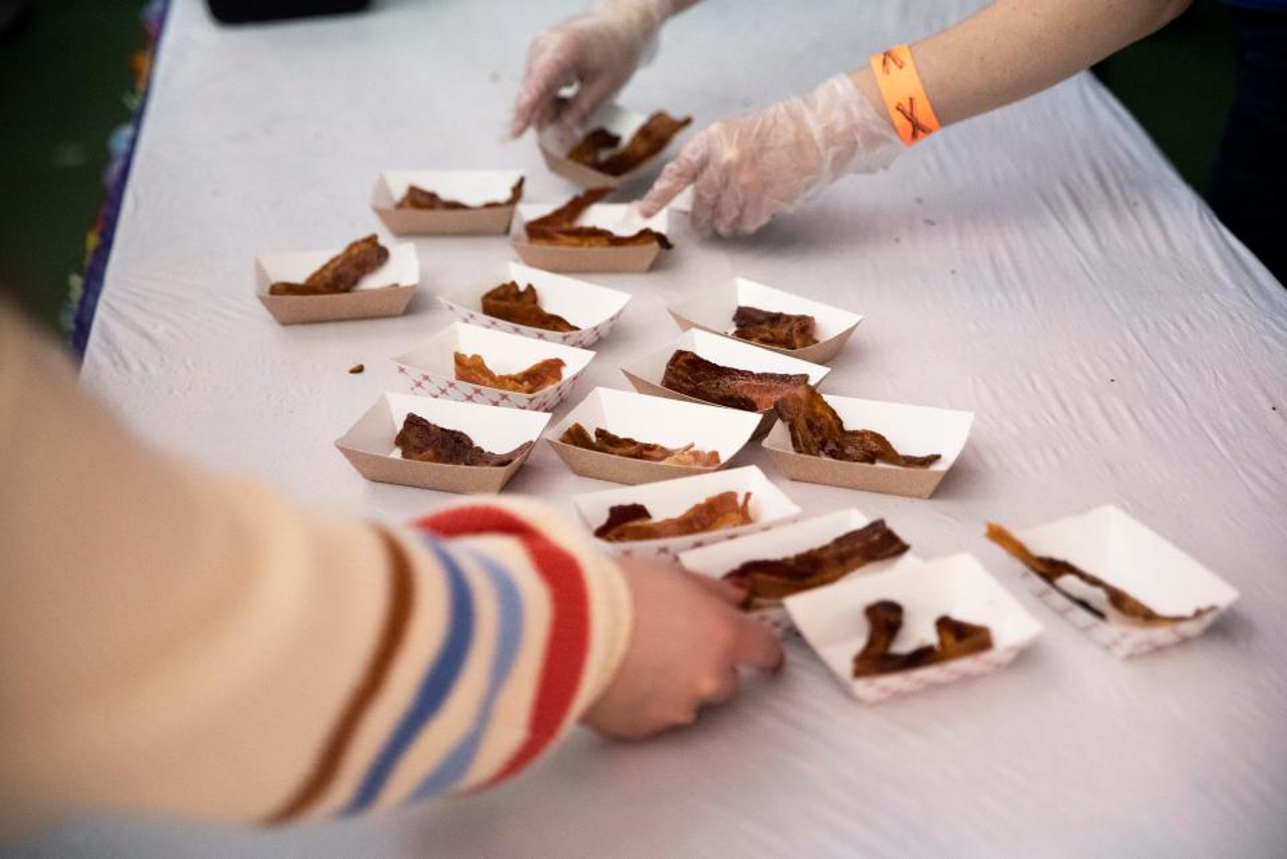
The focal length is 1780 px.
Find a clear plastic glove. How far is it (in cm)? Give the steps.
Pixel: (776, 158)
Opposite edges: (640, 209), (884, 115)
Apparent size = √((884 - 640)² + (209 - 115)²) = 261 px
Real size ≈ 17.3 cm
Depth = focal length × real size / apparent size = 1780 × 17.3 / 261 = 118.0 cm
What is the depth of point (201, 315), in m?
1.16
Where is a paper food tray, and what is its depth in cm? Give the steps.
Pixel: (918, 617)
Opposite edges: (798, 627), (1028, 614)
Apparent size = √((1028 - 798)² + (627 - 614)²) = 230 px
Real size ≈ 10.7 cm
Depth = focal length × real size / apparent size = 1780 × 10.7 / 230 = 82.8 cm
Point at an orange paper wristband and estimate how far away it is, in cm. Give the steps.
Pixel: (904, 94)
Opposite edges: (888, 50), (921, 140)
Apparent size = √((921 - 888)² + (140 - 50)²) = 96 px
Real size ≈ 6.3 cm
Depth = focal length × real size / apparent size = 1780 × 6.3 / 96 = 116.8 cm
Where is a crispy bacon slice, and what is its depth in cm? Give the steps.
Pixel: (1095, 582)
Opposite edges: (988, 536), (1197, 617)
Apparent size = √((1197 - 988)² + (617 - 536)²) = 224 px
Real size ≈ 10.6 cm
Depth = focal length × real size / apparent size = 1780 × 10.6 / 224 = 84.2 cm
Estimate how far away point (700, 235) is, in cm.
125.5
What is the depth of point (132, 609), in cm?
61.1
